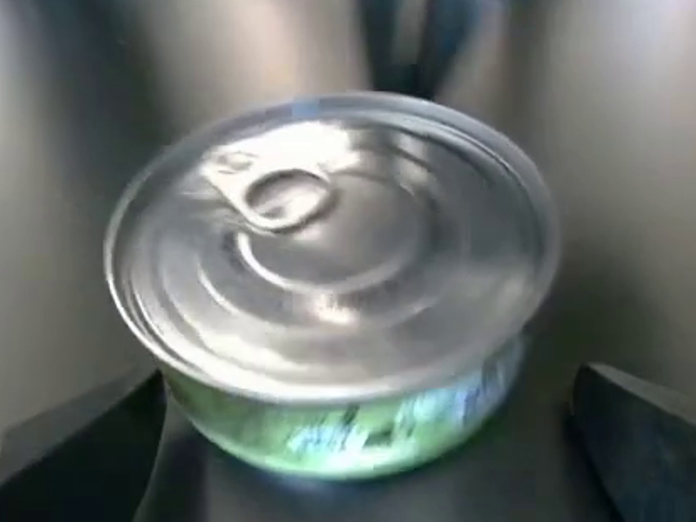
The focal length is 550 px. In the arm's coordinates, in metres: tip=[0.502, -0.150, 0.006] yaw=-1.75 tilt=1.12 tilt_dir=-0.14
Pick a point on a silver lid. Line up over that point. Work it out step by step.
Silver lid: pixel (331, 244)
Spot straight below the gripper: (374, 387)
Gap right in the image ≈ -0.007 m
Gap up in the image ≈ 0.016 m
Image right, in the arm's axes = (cos(yaw), sin(yaw)) = (cos(-1.75), sin(-1.75)) = (-0.178, -0.984)
Image up, in the arm's axes = (-sin(yaw), cos(yaw)) = (0.984, -0.178)
Move = gap right · image right + gap up · image up = -0.007 · (-0.178, -0.984) + 0.016 · (0.984, -0.178) = (0.017, 0.004) m
Target = tip + move = (0.502, -0.150) + (0.017, 0.004) = (0.519, -0.146) m
Distance to move = √(0.017² + 0.004²) = 0.017 m
Already lined up (within 0.02 m)? 0.017 < 0.02, so yes
